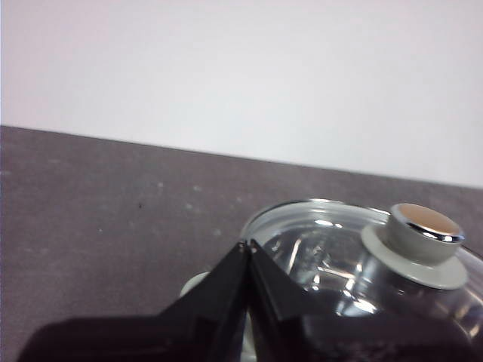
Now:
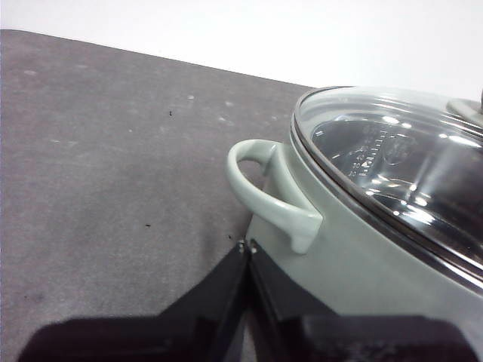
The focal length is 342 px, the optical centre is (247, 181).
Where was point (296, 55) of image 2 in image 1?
[258, 135]
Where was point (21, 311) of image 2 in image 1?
out of view
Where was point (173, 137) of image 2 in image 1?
[142, 233]
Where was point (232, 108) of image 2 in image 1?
[200, 193]
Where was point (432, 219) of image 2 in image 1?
[374, 308]
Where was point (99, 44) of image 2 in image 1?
[73, 134]
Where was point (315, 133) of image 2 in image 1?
hidden
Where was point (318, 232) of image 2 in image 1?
out of view
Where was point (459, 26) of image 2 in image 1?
[401, 105]
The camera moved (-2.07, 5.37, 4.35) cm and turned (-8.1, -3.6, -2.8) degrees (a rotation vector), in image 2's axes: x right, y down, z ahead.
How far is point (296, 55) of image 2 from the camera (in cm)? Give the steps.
Same point in image 1: (258, 135)
Lens distortion: small
Without the rotation = (258, 135) rotated by (8.1, 3.6, 2.8) degrees = (284, 85)
Shift in y = 85 - 55 = 30 px
Pixels from centre = 85 - 181 = -96 px
Depth = (focal length · move down - pixels from centre · move ahead) / shift = (342 · 5.37 - (-96) · 4.35) / 30 = (1836.54 - (-417.6)) / 30 = 2254.14 / 30 = 75.1 cm
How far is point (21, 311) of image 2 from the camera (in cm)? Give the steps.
Same point in image 1: out of view, so can't triangulate
Depth by eye ≈ 21.2 cm
